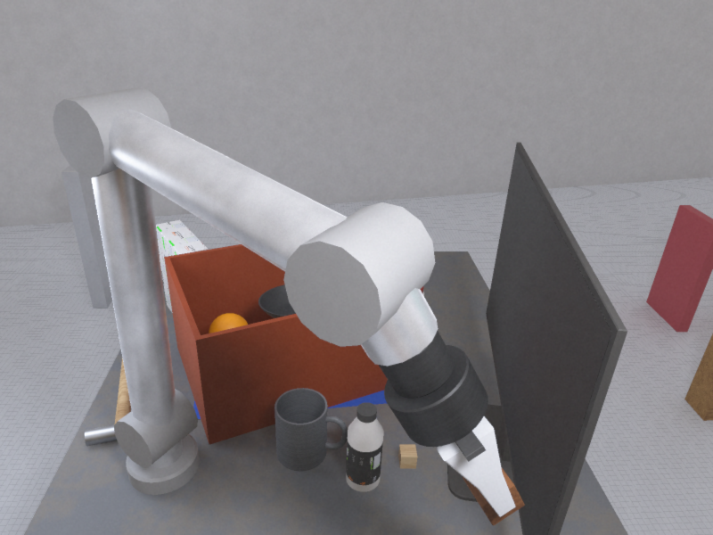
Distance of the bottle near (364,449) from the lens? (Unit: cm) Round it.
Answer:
80
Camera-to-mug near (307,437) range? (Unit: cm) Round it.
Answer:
84
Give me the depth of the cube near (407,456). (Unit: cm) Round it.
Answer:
88
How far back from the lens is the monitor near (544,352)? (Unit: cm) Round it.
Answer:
66
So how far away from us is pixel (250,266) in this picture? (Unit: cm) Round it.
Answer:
113
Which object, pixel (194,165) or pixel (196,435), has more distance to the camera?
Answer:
pixel (196,435)
